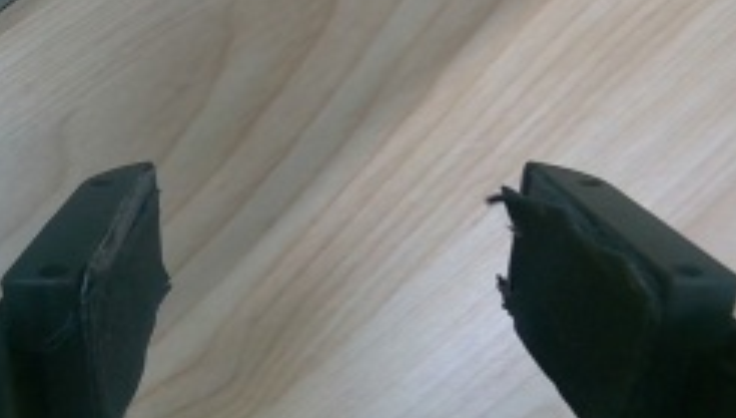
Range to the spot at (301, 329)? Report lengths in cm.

15.5 cm

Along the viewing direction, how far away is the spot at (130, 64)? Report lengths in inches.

6.2 in

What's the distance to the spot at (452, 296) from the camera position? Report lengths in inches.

6.5 in

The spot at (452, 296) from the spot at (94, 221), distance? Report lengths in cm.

9.9 cm

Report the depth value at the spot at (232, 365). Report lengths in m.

0.150 m

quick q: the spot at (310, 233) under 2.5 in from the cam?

no

